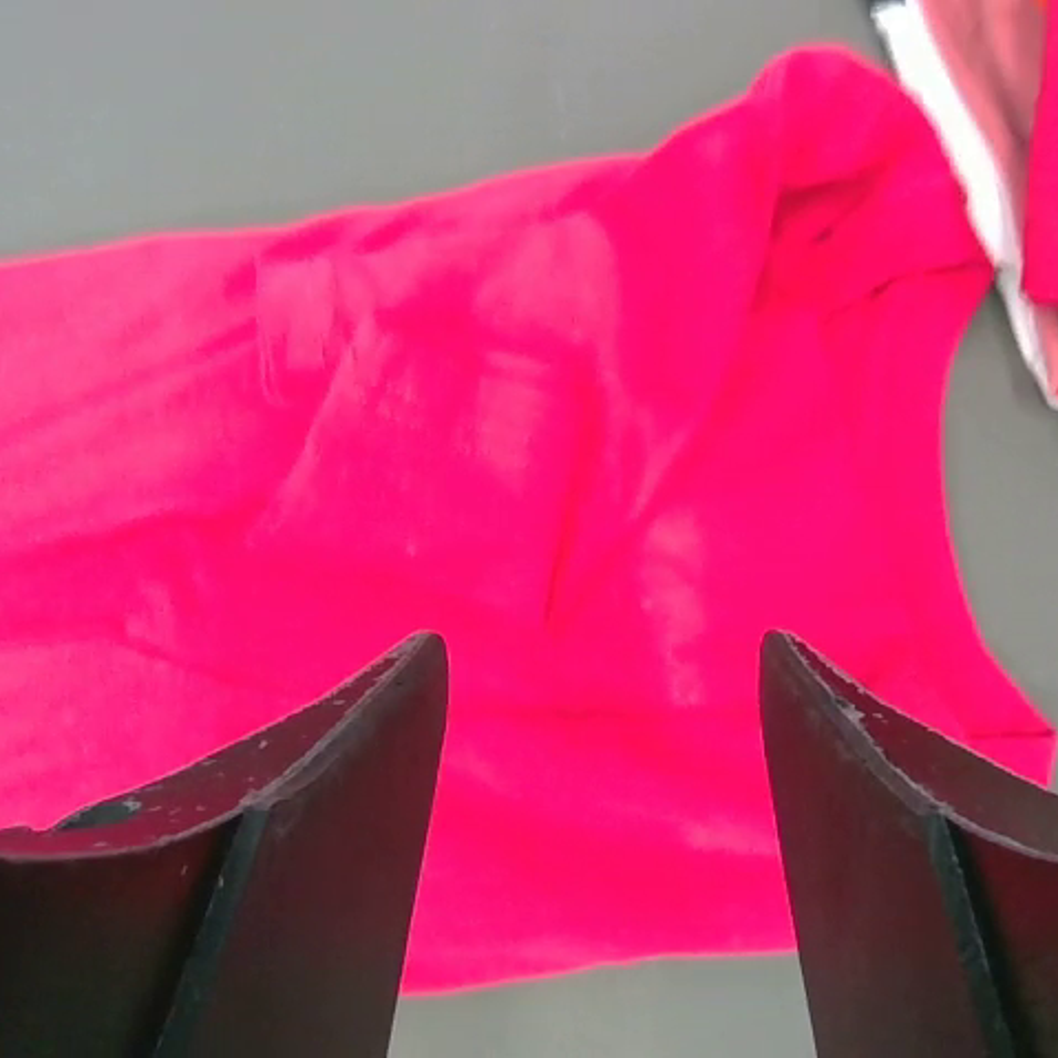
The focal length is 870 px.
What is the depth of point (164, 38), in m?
0.279
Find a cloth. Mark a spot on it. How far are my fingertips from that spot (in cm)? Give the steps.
Where the fingertips would meet: at (601, 653), depth: about 14.9 cm
Cloth: at (604, 752), depth: about 23.2 cm
Ahead = object depth - fingertip depth = 23.2 - 14.9 = 8.3 cm
Right of the fingertips: about -0.1 cm
Down from the fingertips: about 3.8 cm
Distance = sqrt(ahead^2 + right^2 + down^2) = sqrt(8.3^2 + (-0.1)^2 + 3.8^2) = 9.1 cm
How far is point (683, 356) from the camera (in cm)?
24.1
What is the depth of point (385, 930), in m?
0.109
